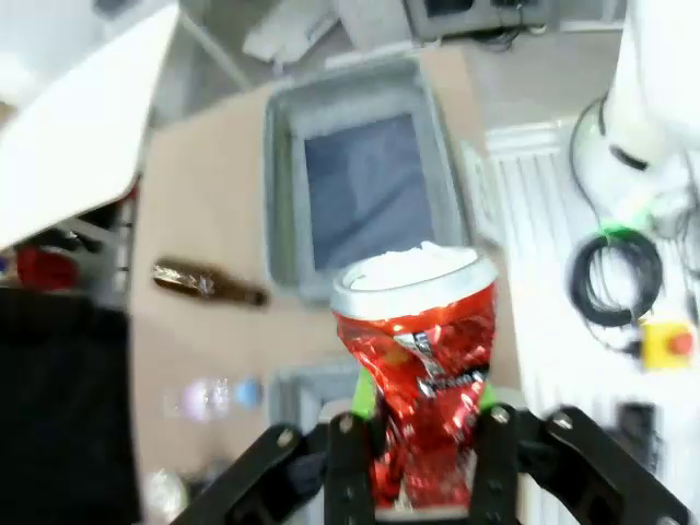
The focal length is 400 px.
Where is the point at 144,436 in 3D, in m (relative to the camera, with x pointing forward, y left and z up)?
(0.550, 0.336, -0.276)

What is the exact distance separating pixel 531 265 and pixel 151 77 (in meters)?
0.911

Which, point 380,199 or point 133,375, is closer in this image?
point 380,199

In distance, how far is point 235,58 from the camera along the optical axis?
6.391ft

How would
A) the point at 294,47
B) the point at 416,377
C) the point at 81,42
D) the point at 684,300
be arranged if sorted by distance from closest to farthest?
the point at 416,377 → the point at 684,300 → the point at 81,42 → the point at 294,47

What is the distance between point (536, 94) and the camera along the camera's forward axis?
4.340 feet

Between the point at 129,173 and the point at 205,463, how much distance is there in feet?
1.914

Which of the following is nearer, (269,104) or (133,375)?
(269,104)

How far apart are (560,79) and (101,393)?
69.29 inches

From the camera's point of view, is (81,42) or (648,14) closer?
(648,14)

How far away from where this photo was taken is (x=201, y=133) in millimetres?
654

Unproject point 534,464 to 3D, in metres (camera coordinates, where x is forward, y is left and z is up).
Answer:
(0.094, -0.052, -0.055)

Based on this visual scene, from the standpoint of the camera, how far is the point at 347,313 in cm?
10.7

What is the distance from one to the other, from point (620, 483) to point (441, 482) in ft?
0.175

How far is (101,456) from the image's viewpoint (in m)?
0.532

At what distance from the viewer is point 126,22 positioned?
3.966 feet

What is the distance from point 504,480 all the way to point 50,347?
687mm

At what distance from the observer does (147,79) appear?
2.623ft

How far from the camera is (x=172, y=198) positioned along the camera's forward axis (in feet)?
2.095

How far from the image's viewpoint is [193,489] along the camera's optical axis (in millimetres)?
406

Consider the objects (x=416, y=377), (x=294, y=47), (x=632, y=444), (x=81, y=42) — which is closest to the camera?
(x=416, y=377)

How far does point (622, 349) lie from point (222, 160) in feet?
2.305

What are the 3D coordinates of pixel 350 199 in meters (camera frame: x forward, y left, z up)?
(0.521, -0.001, 0.091)
